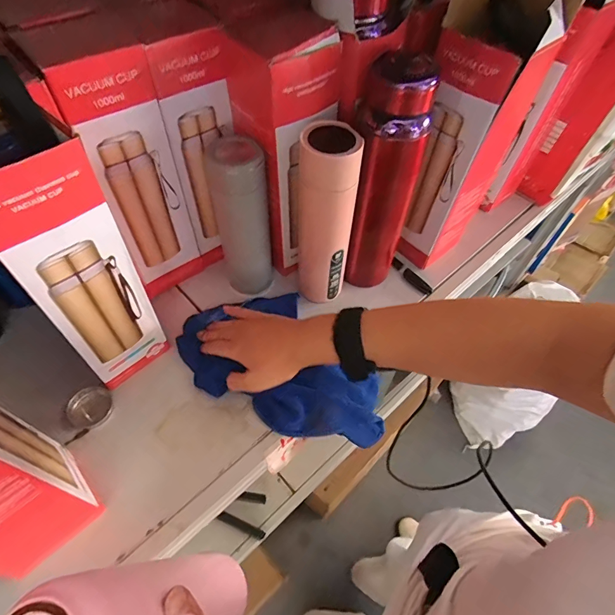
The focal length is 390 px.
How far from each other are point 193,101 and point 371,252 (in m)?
0.289

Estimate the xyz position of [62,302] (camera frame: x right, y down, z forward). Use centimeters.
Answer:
(-21.7, -0.5, 34.1)

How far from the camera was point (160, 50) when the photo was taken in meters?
0.349

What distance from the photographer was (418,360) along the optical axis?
1.210ft

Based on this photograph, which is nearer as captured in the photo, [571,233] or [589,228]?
[571,233]

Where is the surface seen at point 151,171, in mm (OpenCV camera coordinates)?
(-170, -148, 421)

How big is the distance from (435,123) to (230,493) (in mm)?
473

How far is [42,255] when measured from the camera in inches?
11.85

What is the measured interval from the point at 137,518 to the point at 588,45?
0.745 meters

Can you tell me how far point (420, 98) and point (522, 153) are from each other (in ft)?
1.132

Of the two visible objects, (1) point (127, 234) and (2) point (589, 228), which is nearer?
(1) point (127, 234)

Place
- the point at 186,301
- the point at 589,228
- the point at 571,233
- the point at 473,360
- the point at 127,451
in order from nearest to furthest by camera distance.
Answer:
the point at 473,360
the point at 127,451
the point at 186,301
the point at 571,233
the point at 589,228

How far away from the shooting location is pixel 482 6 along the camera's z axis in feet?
1.203

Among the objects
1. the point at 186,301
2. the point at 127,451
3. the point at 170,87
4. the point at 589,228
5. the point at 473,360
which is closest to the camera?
the point at 473,360

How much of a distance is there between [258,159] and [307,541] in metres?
1.198

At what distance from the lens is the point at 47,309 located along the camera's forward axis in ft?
1.100

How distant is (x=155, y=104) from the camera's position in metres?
0.376

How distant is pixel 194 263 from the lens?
563mm

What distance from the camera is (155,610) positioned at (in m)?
0.208

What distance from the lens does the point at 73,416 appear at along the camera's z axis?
0.429 meters

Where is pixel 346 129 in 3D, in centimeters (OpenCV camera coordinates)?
(3.9, -17.9, 38.8)

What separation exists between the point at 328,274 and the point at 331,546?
3.561 ft

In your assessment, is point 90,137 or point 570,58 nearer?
point 90,137
